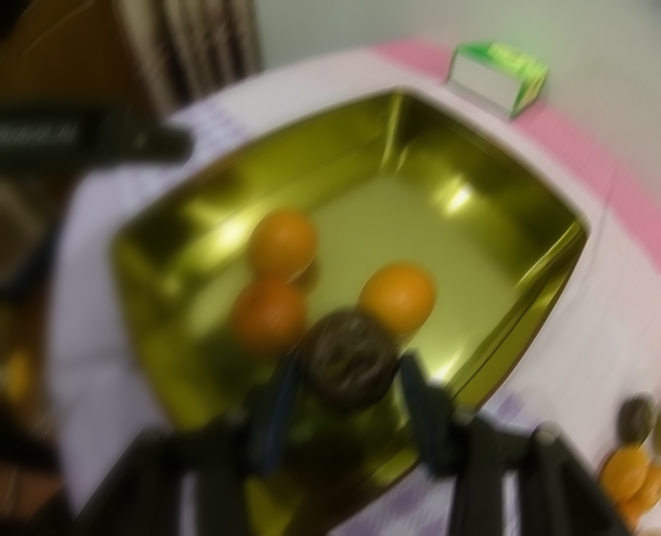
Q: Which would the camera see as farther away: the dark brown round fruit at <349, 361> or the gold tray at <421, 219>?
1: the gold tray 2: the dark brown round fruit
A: 1
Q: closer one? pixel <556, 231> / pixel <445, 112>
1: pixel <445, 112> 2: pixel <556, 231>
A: 2
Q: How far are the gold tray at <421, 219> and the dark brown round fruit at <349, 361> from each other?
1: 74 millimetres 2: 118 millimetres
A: 2
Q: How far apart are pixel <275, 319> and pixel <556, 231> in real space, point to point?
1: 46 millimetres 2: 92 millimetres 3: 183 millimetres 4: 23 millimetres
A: 3
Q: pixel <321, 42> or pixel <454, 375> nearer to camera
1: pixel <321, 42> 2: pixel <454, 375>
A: 2
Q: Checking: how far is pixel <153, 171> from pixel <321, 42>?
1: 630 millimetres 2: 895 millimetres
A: 1
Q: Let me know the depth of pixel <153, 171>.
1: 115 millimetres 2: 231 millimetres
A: 2
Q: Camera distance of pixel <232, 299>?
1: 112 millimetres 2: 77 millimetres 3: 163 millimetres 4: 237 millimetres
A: 3
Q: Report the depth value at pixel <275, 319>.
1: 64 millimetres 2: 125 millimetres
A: 2
